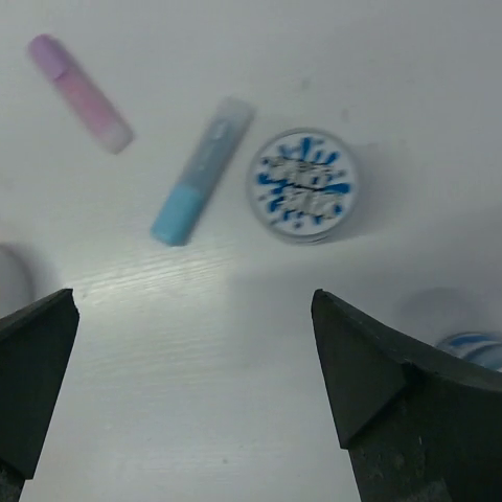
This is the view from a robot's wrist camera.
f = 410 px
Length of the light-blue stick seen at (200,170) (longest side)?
around 12.0 cm
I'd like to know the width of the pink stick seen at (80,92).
around 2.6 cm
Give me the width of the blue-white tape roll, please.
around 6.1 cm
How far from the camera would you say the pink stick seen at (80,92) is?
around 32.3 cm
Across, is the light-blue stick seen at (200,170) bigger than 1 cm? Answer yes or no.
yes
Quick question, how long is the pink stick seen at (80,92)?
around 11.8 cm
